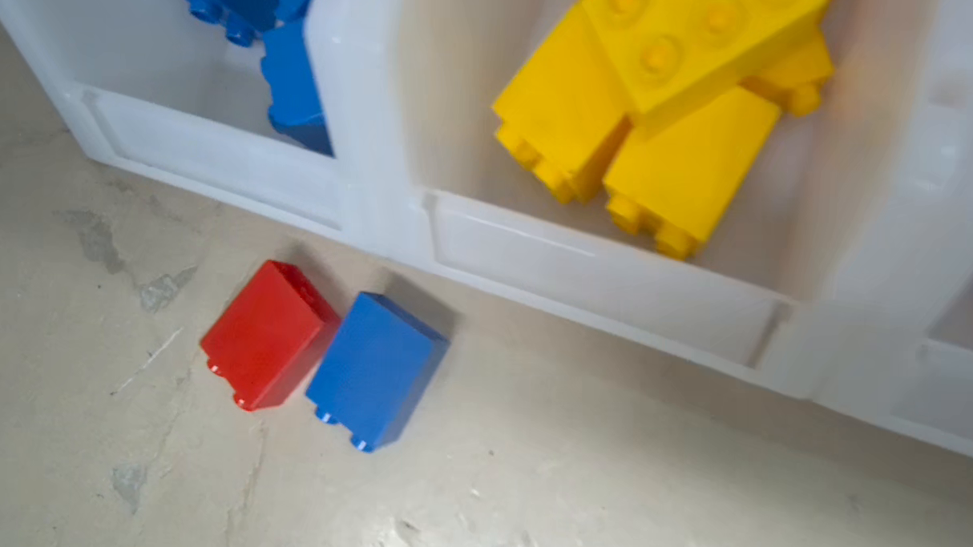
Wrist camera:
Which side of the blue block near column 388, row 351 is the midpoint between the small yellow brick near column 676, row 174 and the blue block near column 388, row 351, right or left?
right
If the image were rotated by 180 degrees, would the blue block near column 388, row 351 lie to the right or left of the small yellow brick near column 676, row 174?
right
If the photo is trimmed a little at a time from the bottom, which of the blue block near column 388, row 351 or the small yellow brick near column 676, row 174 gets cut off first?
the blue block
